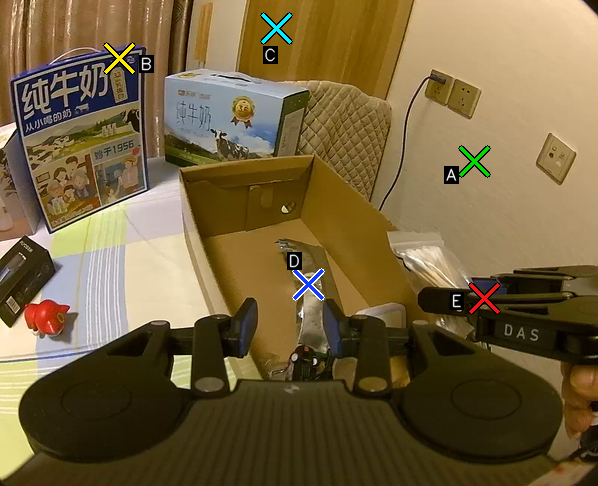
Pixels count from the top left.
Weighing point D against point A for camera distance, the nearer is point D.
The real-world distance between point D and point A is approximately 23.7 inches.
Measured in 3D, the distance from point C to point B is 15.0 inches.
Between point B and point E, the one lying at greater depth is point B.
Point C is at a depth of 20.5 inches.
